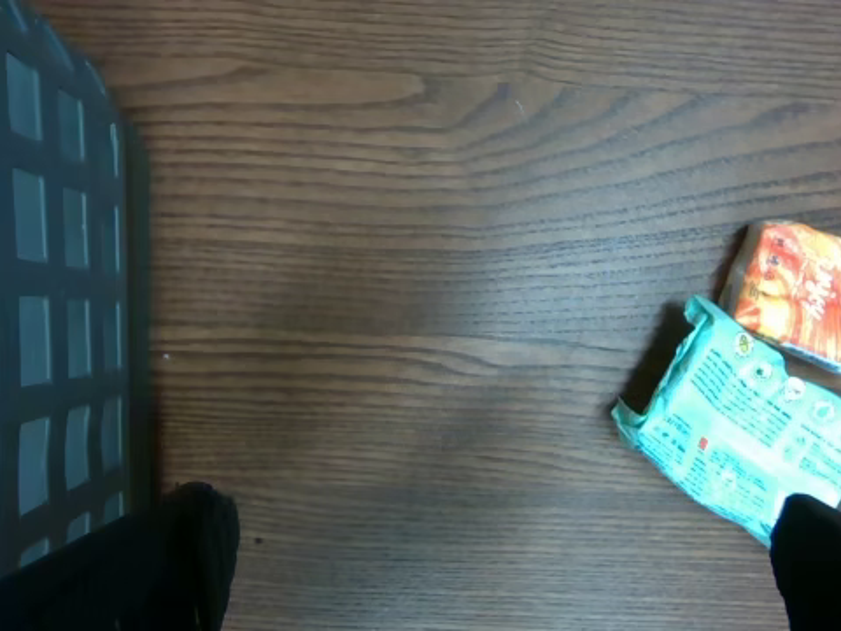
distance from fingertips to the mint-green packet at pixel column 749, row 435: 0.192 meters
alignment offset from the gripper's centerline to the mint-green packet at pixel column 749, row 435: right: 0.111 meters, down: 0.084 meters
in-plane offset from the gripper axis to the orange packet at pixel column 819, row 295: right: 0.141 meters, down: 0.028 meters
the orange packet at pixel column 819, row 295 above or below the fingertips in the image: above
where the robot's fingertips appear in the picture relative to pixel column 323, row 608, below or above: above
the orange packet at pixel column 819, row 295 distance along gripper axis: 0.158 meters
